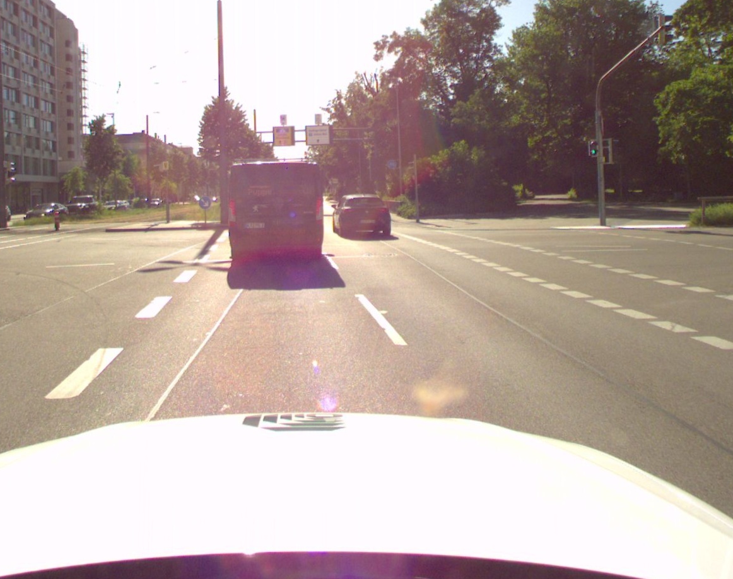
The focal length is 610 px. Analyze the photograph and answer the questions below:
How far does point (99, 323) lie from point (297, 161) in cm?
628

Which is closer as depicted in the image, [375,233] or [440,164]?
[375,233]

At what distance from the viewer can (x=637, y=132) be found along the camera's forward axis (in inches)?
2037

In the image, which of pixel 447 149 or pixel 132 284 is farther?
pixel 447 149

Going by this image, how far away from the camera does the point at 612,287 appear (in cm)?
959

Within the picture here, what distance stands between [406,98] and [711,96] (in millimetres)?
23117

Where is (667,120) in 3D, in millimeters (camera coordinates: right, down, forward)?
(14563, -8349, 31375)

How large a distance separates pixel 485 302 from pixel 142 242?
13.0 metres

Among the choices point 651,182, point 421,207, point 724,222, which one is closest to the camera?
point 724,222

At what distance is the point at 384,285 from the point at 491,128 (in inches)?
1533

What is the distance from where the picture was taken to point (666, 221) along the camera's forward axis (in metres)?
23.9

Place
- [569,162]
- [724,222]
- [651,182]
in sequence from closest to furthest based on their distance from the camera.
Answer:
1. [724,222]
2. [569,162]
3. [651,182]

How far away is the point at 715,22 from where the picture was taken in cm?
2909

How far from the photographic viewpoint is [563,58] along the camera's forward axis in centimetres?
5057

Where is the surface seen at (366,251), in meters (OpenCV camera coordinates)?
(-0.06, -0.91, 14.81)

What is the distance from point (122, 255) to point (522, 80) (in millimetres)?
51537

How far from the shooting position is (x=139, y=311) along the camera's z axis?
24.9 ft

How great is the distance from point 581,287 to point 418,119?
35120 mm

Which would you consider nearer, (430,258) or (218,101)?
(430,258)

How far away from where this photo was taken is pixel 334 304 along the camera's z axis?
327 inches

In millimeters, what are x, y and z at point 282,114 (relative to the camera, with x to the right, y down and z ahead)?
(-7213, -14747, 50407)

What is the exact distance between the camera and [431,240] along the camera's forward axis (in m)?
18.0

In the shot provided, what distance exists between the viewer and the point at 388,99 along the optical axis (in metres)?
47.1
